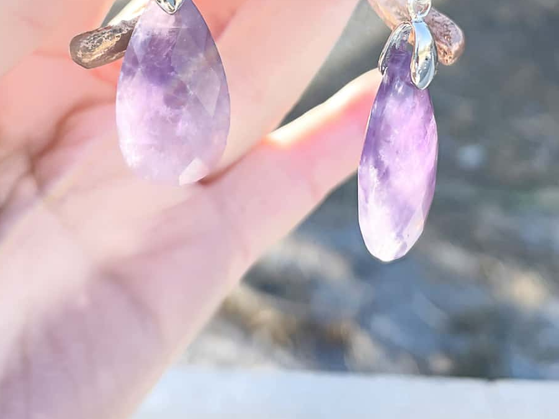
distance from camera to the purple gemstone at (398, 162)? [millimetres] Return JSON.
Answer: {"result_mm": 168}
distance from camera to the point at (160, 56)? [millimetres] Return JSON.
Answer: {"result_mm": 159}
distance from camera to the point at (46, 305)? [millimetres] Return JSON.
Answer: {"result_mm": 197}
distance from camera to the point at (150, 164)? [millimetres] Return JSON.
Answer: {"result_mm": 161}
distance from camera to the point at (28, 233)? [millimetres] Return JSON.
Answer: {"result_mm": 200}
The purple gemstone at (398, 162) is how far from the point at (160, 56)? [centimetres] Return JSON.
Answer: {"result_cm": 3.3}
